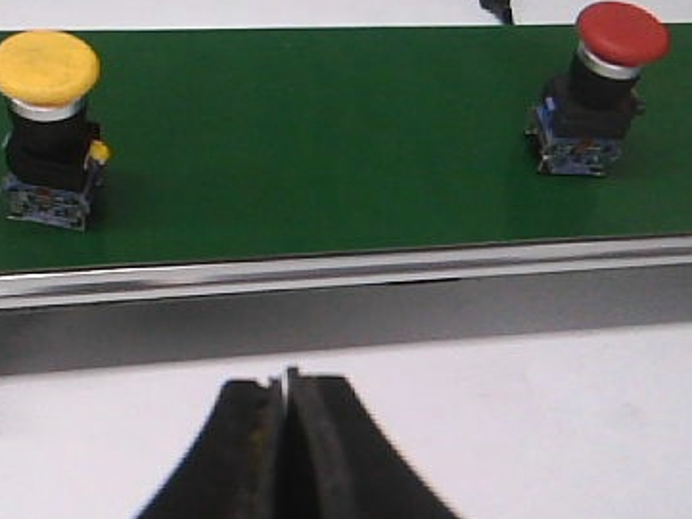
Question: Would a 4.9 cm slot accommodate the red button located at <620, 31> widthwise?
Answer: yep

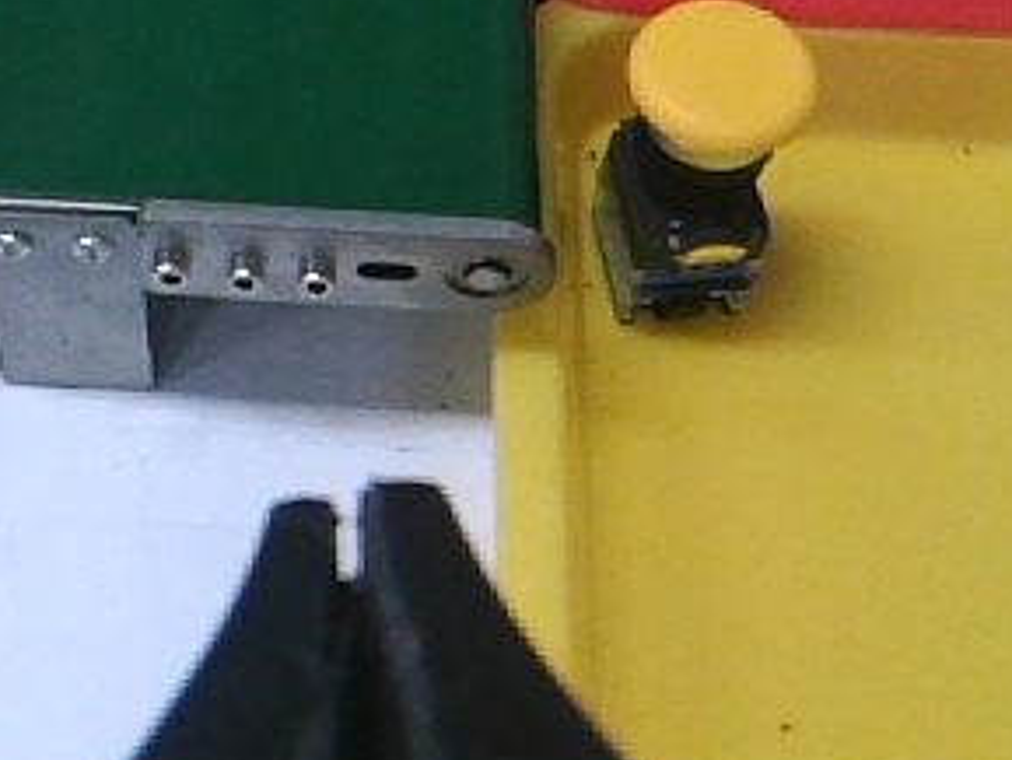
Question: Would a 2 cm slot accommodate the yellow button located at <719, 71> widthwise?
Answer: nope

